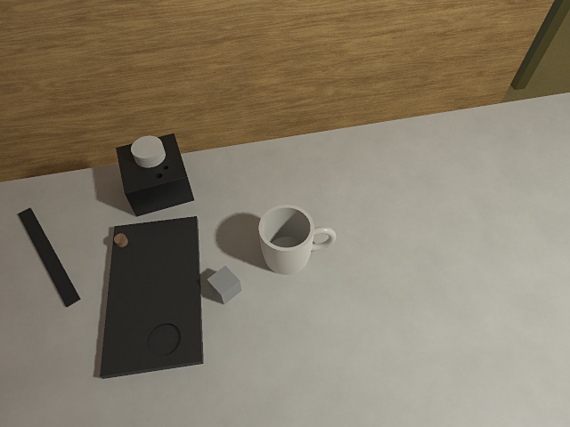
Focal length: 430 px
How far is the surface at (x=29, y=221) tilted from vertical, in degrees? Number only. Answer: 90
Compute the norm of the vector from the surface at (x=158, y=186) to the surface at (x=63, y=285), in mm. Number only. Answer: 188
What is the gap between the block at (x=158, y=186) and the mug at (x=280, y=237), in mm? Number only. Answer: 140
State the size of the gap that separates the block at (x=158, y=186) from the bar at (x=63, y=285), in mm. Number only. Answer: 122
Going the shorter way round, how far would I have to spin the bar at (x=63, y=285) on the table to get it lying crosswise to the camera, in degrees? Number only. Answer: 52
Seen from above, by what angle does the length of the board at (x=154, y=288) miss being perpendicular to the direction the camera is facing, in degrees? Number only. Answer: 81
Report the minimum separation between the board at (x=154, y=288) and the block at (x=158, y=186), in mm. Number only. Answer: 21
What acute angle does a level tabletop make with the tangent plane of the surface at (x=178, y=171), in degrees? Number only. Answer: 0
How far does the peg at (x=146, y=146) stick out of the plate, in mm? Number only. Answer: 21
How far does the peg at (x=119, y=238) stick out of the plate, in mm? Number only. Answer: 11
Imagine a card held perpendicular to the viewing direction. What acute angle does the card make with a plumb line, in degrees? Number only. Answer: 55
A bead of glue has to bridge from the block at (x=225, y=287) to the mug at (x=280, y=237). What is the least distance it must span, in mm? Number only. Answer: 48
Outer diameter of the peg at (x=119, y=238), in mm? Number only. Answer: 16
